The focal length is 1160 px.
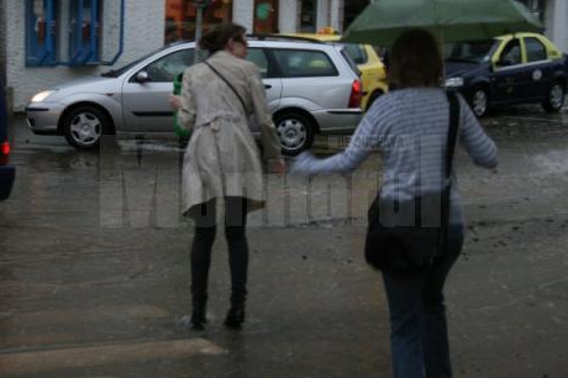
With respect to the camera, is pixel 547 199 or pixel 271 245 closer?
pixel 271 245

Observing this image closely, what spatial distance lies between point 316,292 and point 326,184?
17.8 feet

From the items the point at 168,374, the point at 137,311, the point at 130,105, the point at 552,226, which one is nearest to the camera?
the point at 168,374

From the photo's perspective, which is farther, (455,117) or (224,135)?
(224,135)

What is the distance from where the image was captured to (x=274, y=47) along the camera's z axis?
16659 mm

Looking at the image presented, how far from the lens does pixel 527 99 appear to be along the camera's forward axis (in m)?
23.2

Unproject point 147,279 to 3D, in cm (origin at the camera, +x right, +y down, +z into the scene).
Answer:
(-100, 67, 848)

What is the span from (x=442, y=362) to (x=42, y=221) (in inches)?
241

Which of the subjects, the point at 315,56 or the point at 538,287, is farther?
the point at 315,56

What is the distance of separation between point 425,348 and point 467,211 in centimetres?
677

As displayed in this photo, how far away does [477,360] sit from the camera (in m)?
6.63

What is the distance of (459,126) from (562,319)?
2869 millimetres

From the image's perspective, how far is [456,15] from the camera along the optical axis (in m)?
8.15

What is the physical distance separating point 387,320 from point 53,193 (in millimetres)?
5977

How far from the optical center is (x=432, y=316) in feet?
17.8

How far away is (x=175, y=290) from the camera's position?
8130mm

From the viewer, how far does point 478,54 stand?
74.0 feet

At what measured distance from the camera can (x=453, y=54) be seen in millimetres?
22880

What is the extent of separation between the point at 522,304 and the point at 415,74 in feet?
11.1

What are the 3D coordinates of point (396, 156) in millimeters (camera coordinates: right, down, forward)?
(498, -144, 5102)

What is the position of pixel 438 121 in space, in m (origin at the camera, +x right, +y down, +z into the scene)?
(0.68, -0.30, 5.11)

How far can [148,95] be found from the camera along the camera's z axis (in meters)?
16.0

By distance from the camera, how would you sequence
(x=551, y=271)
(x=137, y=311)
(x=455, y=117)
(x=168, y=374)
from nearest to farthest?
(x=455, y=117) < (x=168, y=374) < (x=137, y=311) < (x=551, y=271)
